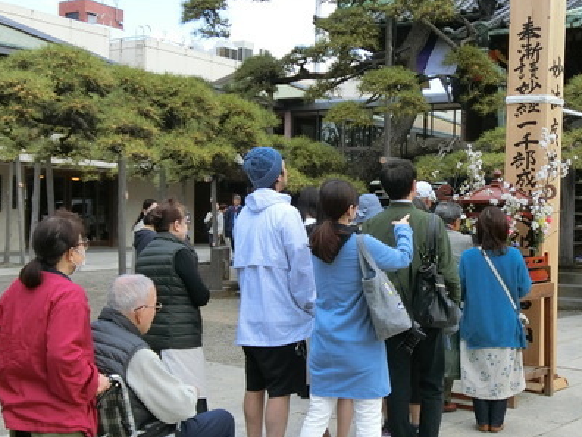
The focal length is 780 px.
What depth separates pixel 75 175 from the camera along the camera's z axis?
1016 inches

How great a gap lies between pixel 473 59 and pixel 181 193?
687 inches

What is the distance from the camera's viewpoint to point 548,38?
264 inches

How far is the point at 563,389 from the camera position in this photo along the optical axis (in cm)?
698

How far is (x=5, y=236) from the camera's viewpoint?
2301 cm

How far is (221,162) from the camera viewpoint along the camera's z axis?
465 inches

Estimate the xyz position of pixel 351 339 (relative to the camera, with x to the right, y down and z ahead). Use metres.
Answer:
(0.31, 0.62, 4.00)

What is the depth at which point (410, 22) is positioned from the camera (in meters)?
12.5

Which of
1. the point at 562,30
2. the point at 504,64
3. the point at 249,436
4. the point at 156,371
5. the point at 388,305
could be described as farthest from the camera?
the point at 504,64

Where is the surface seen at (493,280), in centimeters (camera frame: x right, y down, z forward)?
(143, 44, 555)

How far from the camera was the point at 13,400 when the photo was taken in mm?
2989

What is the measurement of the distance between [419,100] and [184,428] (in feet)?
28.8

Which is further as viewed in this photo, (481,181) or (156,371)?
(481,181)

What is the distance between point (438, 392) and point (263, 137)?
7736 mm

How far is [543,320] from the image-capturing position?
6.62 meters

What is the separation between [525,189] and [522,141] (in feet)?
1.39

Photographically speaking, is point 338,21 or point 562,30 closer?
point 562,30

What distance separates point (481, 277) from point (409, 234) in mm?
1473

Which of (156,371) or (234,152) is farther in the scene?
(234,152)

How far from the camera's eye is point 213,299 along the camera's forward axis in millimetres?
13455

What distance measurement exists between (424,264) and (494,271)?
1.10 metres

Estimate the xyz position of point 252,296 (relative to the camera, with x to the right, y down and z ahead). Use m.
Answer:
(-0.22, 0.44, 4.35)

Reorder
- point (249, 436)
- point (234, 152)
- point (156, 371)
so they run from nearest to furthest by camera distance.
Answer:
point (156, 371), point (249, 436), point (234, 152)
